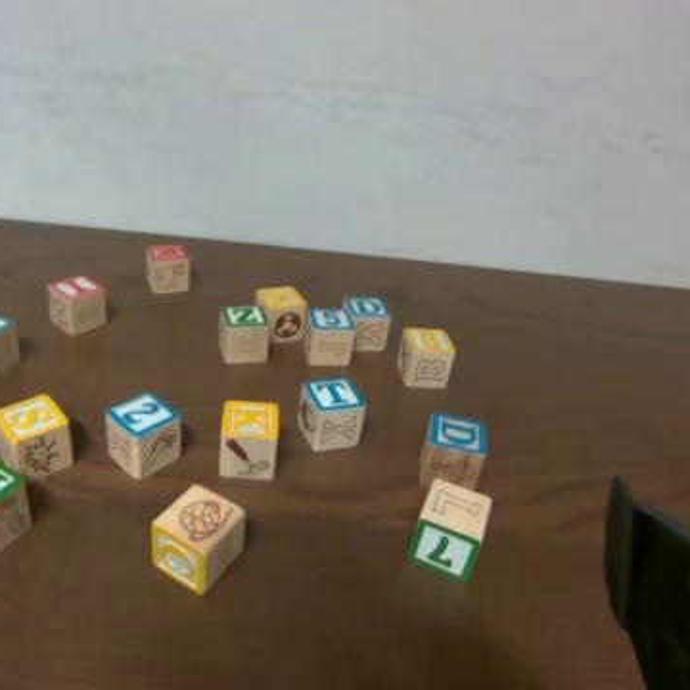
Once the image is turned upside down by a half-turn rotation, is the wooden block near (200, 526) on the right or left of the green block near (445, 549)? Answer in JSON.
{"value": "right"}

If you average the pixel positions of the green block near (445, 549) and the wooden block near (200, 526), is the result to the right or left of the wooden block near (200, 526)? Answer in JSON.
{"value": "right"}

